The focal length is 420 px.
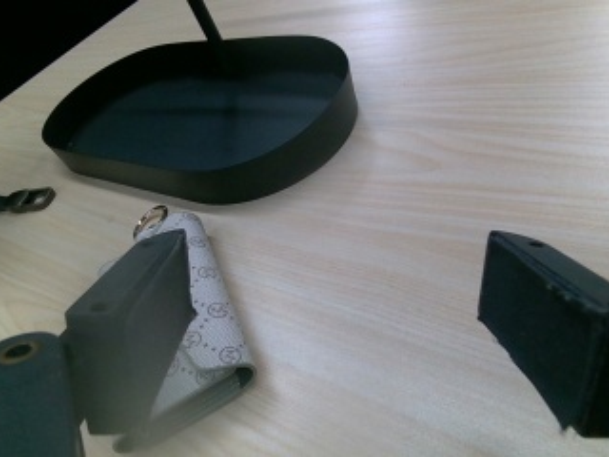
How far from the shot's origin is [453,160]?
229 millimetres

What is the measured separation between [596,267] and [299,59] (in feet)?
0.831

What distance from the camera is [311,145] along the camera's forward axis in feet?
0.806

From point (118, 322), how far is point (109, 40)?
0.640 metres

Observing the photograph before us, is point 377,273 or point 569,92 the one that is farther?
point 569,92

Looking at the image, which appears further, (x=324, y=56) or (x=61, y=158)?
(x=61, y=158)

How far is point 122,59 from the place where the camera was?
412 mm

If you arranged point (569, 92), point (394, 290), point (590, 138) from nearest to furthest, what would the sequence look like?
point (394, 290), point (590, 138), point (569, 92)

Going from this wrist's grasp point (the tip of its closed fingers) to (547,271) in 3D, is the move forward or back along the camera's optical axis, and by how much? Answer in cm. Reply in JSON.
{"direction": "back", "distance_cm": 3.7}

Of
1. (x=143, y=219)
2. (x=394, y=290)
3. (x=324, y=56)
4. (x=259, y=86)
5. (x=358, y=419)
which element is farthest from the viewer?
(x=259, y=86)

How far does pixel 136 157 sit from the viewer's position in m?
0.336

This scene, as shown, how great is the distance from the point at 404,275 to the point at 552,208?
0.245 feet

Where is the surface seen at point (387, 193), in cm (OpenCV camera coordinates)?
(4.5, -1.9, 22.7)

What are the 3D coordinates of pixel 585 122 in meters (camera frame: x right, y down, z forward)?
(0.148, -0.056, 0.218)

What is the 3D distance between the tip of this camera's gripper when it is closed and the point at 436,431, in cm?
8.4

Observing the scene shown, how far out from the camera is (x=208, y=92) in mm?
369

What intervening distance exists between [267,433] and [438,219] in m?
0.125

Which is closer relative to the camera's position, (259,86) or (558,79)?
(558,79)

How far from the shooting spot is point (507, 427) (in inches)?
5.55

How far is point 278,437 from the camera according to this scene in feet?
0.531

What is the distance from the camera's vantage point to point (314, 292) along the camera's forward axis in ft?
0.656

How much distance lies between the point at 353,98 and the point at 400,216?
0.099 m

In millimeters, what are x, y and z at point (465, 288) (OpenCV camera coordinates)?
(69, 26, 178)

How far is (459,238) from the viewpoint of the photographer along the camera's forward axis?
19.5 centimetres

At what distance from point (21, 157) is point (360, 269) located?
38.7 centimetres

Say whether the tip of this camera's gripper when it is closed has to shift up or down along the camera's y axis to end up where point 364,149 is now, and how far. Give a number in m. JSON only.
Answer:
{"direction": "up", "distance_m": 0.055}

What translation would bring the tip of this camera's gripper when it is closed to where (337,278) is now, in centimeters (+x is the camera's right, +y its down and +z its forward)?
(0.9, 1.8, 8.8)
